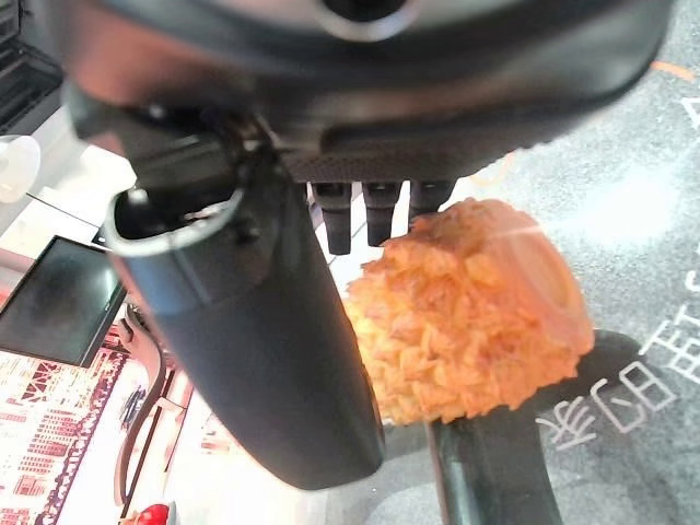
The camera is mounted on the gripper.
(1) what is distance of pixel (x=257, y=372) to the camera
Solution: 2.4 in.
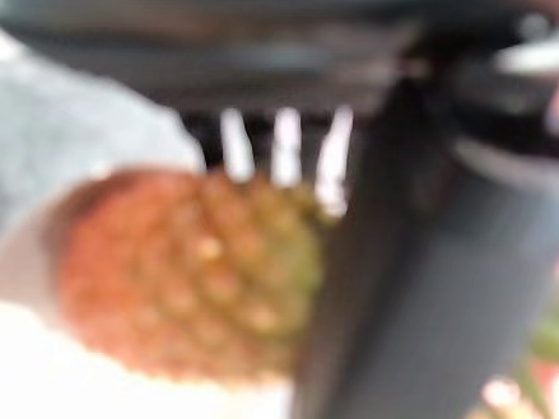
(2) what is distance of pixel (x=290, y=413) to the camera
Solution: 3.2 in.
